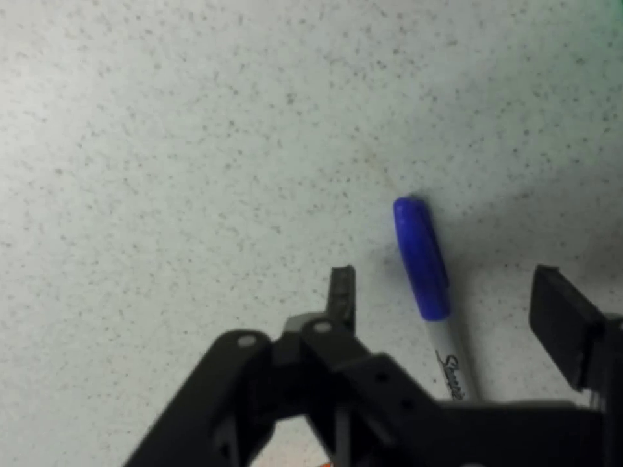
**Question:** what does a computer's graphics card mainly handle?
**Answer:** rendering images and video

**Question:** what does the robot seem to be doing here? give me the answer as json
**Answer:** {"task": "reaching for a marker", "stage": "gripper open around it, not clearly grasped yet"}

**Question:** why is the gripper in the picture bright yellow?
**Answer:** it's actually black, not yellow.

**Question:** Check whether the distance from the camera to the marker seen at x=422, y=259 exceeds 5 inches.
**Answer:** Yes

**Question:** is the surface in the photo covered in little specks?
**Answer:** yes, it's pale with lots of small darker specks.

**Question:** Judging by depth only, is the pale speckled counter seen at x=163, y=163 nearer to the viewer than the spot at pixel x=228, y=39?
**Answer:** No

**Question:** depth from camera for the spot at pixel x=50, y=250
Answer in inches. A rough figure will do. Leave out the unit.
**Answer:** 9

**Question:** depth from camera for the spot at pixel x=558, y=255
Answer in inches. A rough figure will do. Leave out the unit.
**Answer:** 7

